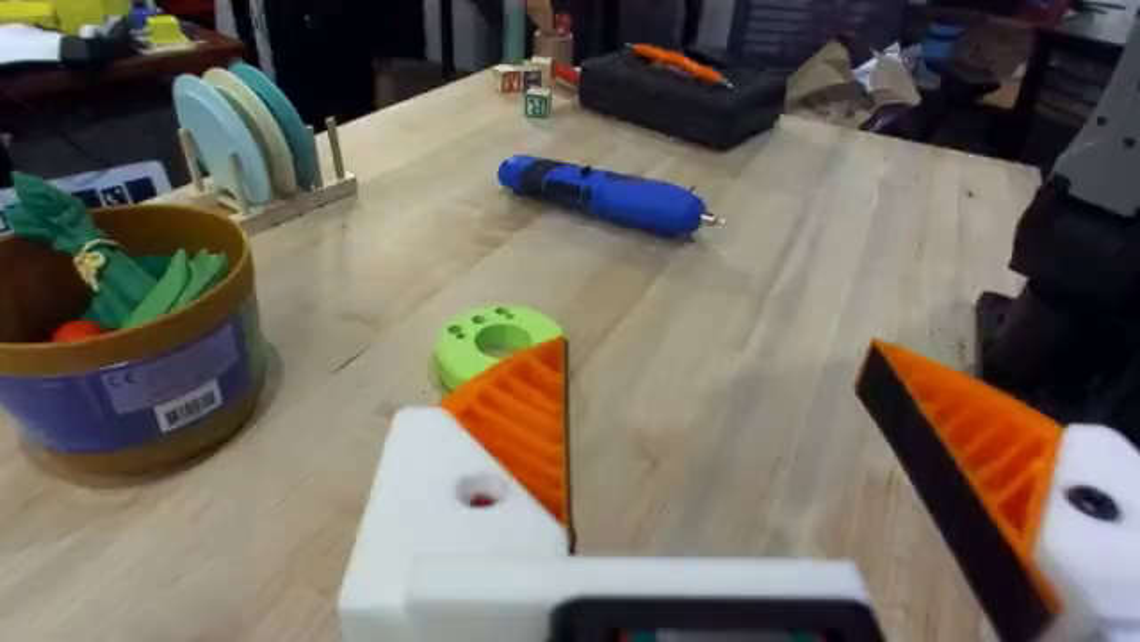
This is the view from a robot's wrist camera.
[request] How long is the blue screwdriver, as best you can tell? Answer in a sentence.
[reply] The length of the blue screwdriver is about 0.218 metres.
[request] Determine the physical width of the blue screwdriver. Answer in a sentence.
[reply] A gripper closing on the blue screwdriver needs an opening of about 0.045 metres.
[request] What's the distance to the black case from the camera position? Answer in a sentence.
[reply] The black case sits 0.783 metres from the camera.
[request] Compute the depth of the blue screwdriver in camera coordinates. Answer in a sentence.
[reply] From the viewpoint of this photo, the blue screwdriver is 0.598 metres away.
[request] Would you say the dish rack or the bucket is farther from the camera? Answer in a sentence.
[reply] Out of the dish rack and the bucket, the one further from the camera is the dish rack.
